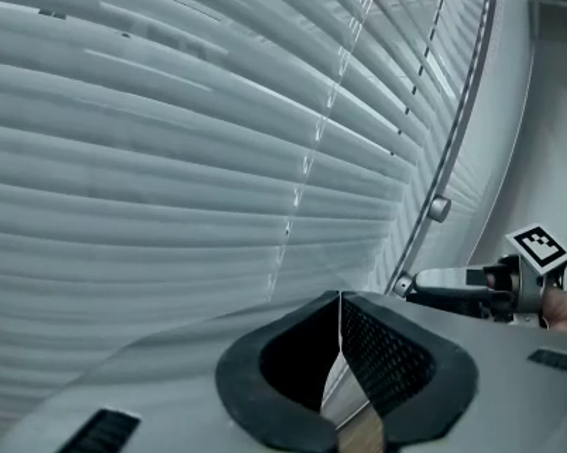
Compared with point (423, 141), is point (333, 295) closer to the camera? -> Yes.
I'm trying to tell which is farther from the camera, point (466, 86) or point (193, 78). -> Point (466, 86).
How far would I have to move to get from point (466, 86) to point (193, 78) in a straight line? -> Approx. 11.2 inches.
